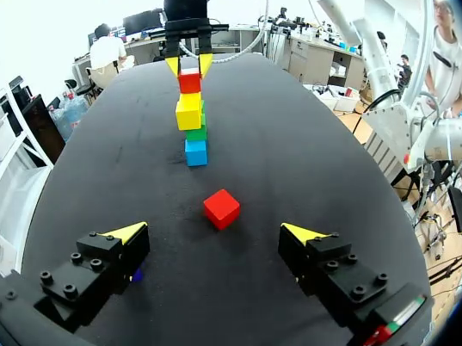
Treated as a south-up map, would the red cube located at (188, 77) lie to the north of the green cube located at (198, 134)?
(a) yes (b) no
Answer:
(b)
If pixel rows were numbered from the bottom of the photo upward, which of the red cube located at (188, 77) or the green cube located at (198, 134) would sit on a higher-numbered row?
(a) the green cube (b) the red cube
Answer:
(b)
